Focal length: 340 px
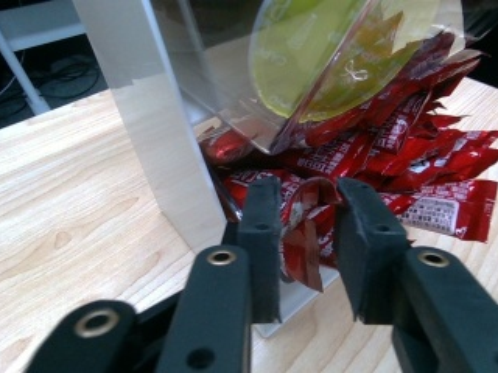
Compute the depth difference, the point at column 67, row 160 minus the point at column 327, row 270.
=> 4 inches behind.
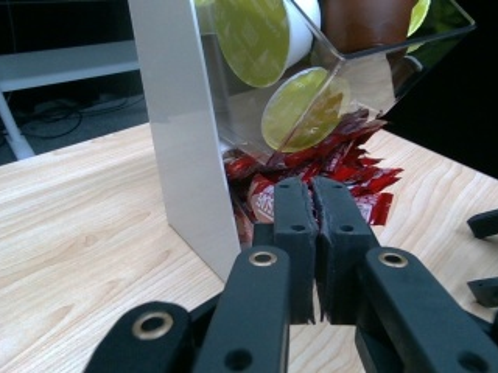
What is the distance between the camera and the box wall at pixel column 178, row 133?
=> Roughly 9 inches.
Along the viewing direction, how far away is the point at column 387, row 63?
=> The camera is 6 inches from the point at column 387, row 63.
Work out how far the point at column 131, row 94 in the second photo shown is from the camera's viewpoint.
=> Roughly 81 inches from the viewpoint.
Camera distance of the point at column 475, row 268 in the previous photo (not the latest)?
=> Looks like 8 inches.
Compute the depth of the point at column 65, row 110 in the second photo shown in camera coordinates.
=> I'd say 73 inches.
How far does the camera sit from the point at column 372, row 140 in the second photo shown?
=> Approximately 19 inches.
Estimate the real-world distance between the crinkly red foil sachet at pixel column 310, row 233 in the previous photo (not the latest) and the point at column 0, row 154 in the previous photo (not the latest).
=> About 13 inches apart.
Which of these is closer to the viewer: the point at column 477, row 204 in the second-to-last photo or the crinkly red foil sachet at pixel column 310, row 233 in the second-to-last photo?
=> The nearer one is the crinkly red foil sachet at pixel column 310, row 233 in the second-to-last photo.
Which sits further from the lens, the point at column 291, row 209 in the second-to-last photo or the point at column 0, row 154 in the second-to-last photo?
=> I'd go with the point at column 0, row 154 in the second-to-last photo.
